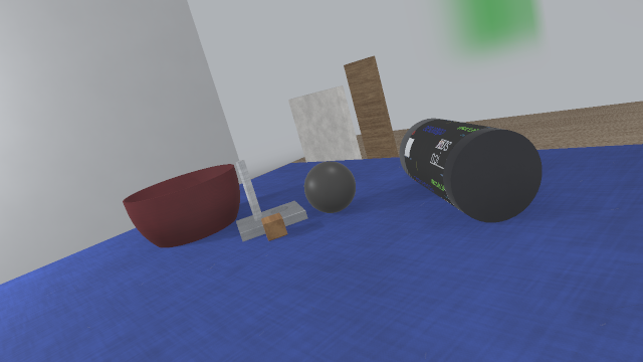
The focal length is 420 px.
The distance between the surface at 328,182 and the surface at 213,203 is 6 inches.
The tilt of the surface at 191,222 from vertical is 17 deg.
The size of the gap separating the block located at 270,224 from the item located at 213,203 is 3 inches.
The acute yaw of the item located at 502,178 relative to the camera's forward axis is 2 deg.
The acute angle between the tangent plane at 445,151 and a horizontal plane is 46 deg.
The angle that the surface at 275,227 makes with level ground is 90 deg.
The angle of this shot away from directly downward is 77 deg.
